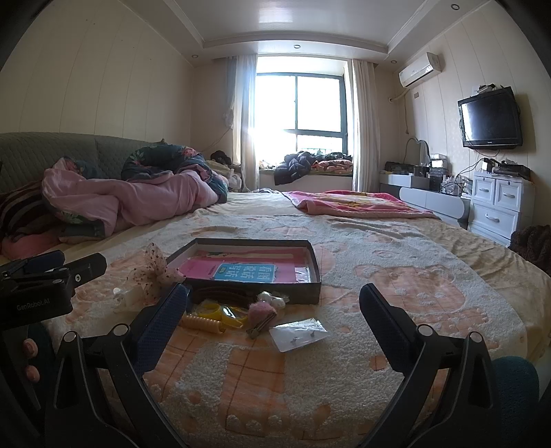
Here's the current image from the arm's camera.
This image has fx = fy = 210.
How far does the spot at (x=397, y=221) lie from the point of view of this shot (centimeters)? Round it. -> 85 centimeters
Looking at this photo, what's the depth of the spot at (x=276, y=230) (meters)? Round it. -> 0.75 meters
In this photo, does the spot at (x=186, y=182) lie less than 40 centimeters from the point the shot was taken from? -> no
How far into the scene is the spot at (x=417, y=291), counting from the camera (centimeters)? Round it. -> 32 centimeters
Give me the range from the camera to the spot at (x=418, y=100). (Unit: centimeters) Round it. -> 200 centimeters
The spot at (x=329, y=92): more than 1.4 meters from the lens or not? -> yes
